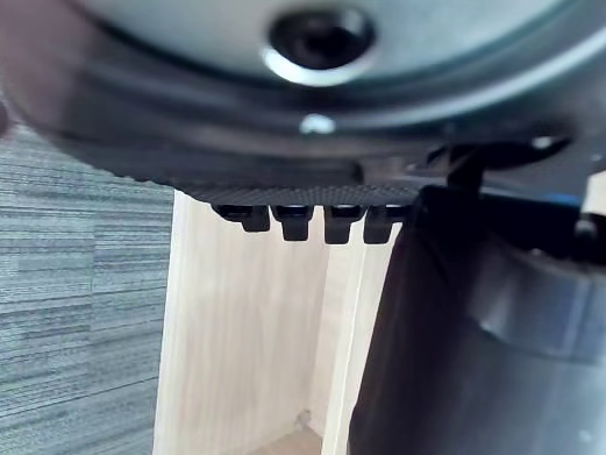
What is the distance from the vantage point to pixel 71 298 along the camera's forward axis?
22.63 inches

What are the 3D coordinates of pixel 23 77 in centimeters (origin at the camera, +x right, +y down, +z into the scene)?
(-4.1, -2.2, 5.5)

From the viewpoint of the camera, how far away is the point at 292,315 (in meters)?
0.767

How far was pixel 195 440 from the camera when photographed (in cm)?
67.8

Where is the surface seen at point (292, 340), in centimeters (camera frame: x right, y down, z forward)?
(-2.3, 25.8, 77.9)

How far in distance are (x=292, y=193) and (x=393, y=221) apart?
5.6 centimetres

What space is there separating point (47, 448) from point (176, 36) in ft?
2.544

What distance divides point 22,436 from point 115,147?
0.732 meters

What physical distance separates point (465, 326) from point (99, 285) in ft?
2.182

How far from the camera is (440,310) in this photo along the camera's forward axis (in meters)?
0.047

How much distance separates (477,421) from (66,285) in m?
0.659

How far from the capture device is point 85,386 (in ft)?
1.980

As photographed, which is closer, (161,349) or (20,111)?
(20,111)

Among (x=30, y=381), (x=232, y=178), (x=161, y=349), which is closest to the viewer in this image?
(x=232, y=178)

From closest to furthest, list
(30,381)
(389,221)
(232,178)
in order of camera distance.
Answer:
1. (232,178)
2. (389,221)
3. (30,381)

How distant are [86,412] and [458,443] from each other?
750 mm

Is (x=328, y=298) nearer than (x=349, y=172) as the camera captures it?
No

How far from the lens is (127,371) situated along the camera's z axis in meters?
0.646

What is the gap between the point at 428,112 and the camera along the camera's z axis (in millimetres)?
50

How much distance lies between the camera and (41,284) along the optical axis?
54.7cm

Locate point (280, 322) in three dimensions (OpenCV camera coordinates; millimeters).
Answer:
(-48, 209, 748)

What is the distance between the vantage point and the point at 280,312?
2.440 feet

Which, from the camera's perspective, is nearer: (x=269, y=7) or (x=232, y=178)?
(x=269, y=7)
